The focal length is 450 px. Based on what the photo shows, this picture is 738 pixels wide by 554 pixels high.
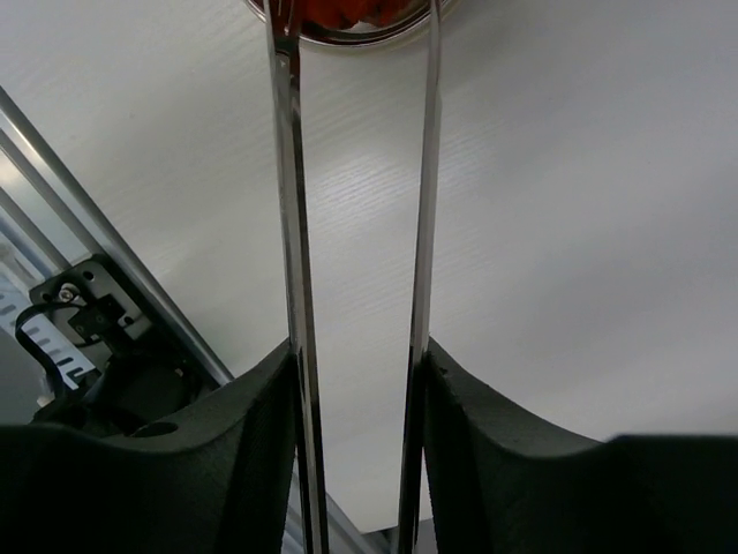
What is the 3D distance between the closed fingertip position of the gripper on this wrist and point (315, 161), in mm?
146

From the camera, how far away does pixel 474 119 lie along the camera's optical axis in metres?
0.243

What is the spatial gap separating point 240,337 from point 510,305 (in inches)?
7.56

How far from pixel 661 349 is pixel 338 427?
24.7cm

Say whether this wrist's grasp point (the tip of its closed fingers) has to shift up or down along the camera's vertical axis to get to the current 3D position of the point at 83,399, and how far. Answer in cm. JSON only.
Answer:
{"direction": "down", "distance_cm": 5.0}

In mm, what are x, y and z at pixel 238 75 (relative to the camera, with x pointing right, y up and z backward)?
(-70, 110, -240)

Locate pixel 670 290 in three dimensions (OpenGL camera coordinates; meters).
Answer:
(0.193, -0.006, -0.286)

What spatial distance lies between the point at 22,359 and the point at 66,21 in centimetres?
25.9

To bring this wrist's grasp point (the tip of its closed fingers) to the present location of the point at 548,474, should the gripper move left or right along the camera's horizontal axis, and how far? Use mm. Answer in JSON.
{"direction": "right", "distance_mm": 22}

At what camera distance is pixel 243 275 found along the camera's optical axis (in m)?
0.303

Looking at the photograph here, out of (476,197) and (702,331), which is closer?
(476,197)

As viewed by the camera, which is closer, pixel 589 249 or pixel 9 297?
pixel 589 249

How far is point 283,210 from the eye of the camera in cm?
27.1

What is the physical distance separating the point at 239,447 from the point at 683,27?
10.57 inches

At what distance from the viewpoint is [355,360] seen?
0.333m

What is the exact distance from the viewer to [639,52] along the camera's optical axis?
222 mm

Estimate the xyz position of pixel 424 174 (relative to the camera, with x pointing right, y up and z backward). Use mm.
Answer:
(32, 60, -256)

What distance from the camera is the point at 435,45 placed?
0.731ft

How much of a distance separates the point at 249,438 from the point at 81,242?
0.280 meters

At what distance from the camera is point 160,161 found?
26.8 centimetres

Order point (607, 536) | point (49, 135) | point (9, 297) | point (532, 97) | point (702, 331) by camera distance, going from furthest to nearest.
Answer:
point (9, 297), point (702, 331), point (49, 135), point (532, 97), point (607, 536)

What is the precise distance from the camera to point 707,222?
26.2 cm

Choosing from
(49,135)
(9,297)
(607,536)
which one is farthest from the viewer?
(9,297)

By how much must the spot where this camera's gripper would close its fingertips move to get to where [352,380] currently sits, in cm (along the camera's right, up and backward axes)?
(-0.9, -5.5, -19.5)

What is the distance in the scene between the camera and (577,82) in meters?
0.230

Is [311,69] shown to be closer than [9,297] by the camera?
Yes

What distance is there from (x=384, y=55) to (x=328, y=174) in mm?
71
